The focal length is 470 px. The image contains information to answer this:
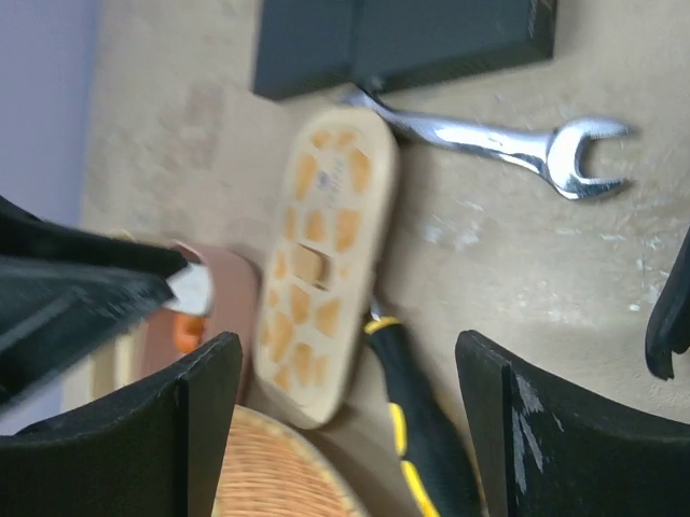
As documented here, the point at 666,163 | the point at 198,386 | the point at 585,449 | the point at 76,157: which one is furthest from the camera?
the point at 76,157

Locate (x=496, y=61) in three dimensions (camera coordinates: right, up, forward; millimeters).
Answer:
(67, 87, 206)

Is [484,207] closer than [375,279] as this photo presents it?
Yes

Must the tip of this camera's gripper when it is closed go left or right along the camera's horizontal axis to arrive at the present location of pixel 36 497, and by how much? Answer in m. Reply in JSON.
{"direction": "left", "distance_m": 0.037}

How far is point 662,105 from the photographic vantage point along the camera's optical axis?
16.9 centimetres

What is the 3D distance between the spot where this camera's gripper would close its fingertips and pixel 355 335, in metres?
0.104

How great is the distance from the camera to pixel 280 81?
0.302 m

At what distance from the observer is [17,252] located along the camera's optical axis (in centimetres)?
22.8

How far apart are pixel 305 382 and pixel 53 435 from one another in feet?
0.712

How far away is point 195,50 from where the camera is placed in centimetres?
44.9

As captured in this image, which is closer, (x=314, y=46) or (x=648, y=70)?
(x=648, y=70)

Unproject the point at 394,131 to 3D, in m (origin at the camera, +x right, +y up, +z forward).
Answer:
(0.027, 0.070, 0.259)

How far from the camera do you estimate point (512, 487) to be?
94mm

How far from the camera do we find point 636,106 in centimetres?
17.5

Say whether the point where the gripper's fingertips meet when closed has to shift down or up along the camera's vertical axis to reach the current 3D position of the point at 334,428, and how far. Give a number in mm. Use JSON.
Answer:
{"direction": "down", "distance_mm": 73}

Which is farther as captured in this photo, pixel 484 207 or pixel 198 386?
pixel 484 207

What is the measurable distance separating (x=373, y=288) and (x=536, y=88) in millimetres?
129

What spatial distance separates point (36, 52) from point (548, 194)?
2.407 ft

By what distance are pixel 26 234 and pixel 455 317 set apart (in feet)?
0.693

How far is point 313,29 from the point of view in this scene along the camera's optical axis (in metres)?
0.280

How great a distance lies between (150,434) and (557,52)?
0.209 m

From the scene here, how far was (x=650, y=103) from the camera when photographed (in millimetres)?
172

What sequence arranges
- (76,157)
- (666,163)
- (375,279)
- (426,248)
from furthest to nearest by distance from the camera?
(76,157), (375,279), (426,248), (666,163)

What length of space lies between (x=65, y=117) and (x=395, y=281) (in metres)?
0.644

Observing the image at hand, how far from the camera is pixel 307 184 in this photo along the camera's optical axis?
0.292m

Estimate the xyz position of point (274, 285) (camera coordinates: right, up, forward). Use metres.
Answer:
(-0.046, -0.018, 0.308)

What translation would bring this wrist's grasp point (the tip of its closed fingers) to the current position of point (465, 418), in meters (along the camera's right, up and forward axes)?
(0.055, -0.047, 0.068)
